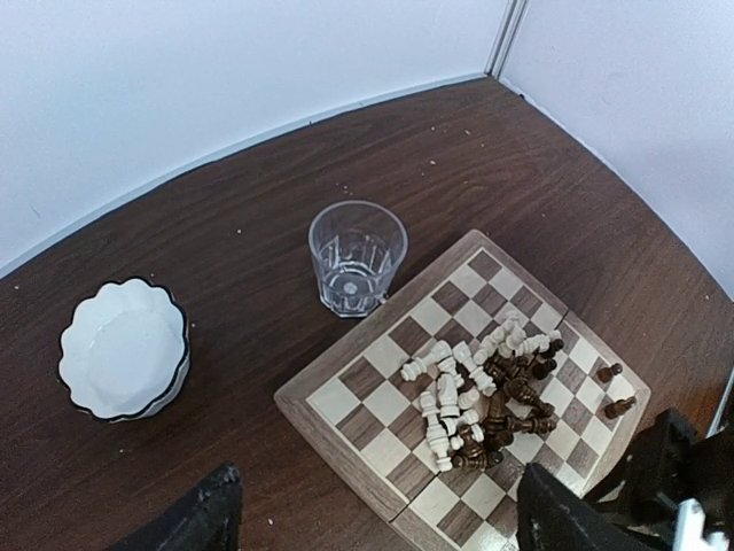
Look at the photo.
Pick the farther one: the point at [516, 118] or the point at [349, 155]. Answer in JSON. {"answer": "point at [516, 118]"}
Please tell me the depth of the point at [379, 105] as seen from the camera. Answer in cm. Answer in JSON. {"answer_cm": 58.7}
What's the camera depth reading for the point at [571, 300] in cm? Answer in JSON. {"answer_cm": 43.3}
Would you say the point at [257, 490] is behind the point at [271, 386], depth-wise, from the camera's view? Answer in JSON. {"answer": false}
Check whether the distance from the camera to the point at [303, 512] exceeds 20 cm. Answer in JSON. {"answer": true}
